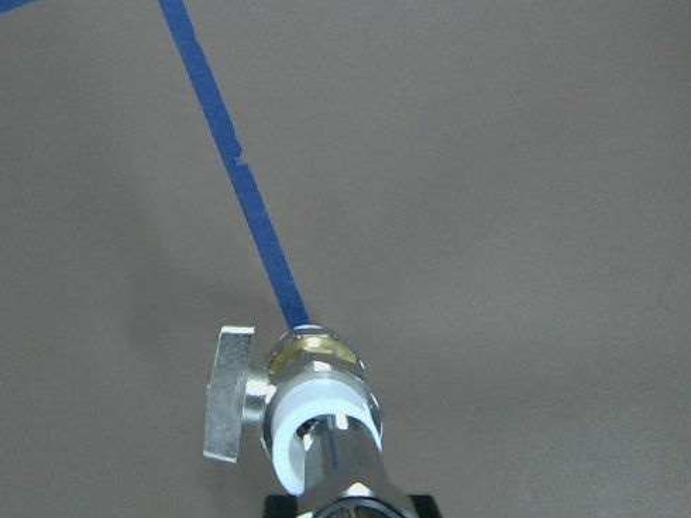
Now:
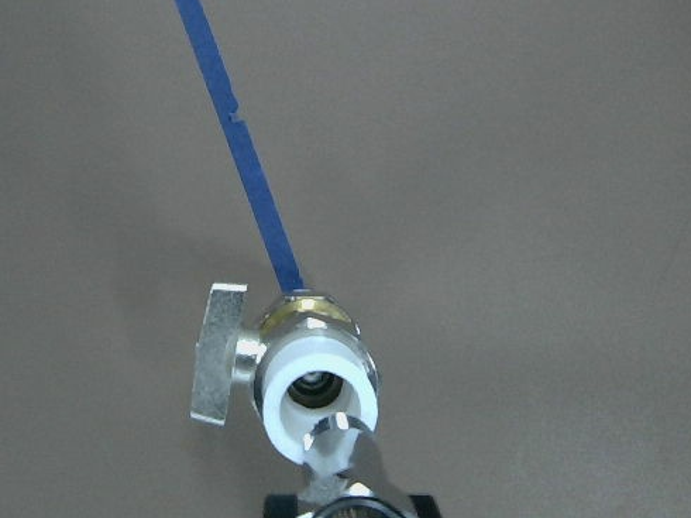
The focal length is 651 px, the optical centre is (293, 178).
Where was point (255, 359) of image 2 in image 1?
[265, 399]
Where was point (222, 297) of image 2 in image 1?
[230, 339]
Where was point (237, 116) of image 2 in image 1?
[241, 160]
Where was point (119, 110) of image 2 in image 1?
[128, 158]
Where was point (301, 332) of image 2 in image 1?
[307, 375]
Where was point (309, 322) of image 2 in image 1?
[315, 365]
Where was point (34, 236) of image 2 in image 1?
[50, 280]
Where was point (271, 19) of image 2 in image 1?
[271, 66]
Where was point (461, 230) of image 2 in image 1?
[459, 263]
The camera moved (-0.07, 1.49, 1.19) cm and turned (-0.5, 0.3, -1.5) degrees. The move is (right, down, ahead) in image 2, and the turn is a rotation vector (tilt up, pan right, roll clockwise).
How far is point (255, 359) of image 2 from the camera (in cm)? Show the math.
Same point in image 1: (265, 399)
Lens distortion: small
Corrected for the turn = (265, 399) rotated by (0.5, -0.3, 1.5) degrees = (256, 392)
Parallax in y = 392 - 359 = 33 px
Pixels from centre = 392 - 178 = 214 px
Depth = (focal length × move down - pixels from centre × move ahead) / parallax = (651 × 1.49 - 214 × 1.19) / 33 = (969.99 - 254.66) / 33 = 715.33 / 33 = 21.7 cm
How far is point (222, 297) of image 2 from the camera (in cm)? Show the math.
Same point in image 1: (230, 339)
Lens distortion: small
Corrected for the turn = (230, 339) rotated by (0.5, -0.3, 1.5) degrees = (223, 331)
Parallax in y = 331 - 297 = 34 px
Pixels from centre = 331 - 178 = 153 px
Depth = (focal length × move down - pixels from centre × move ahead) / parallax = (651 × 1.49 - 153 × 1.19) / 34 = (969.99 - 182.07) / 34 = 787.92 / 34 = 23.2 cm
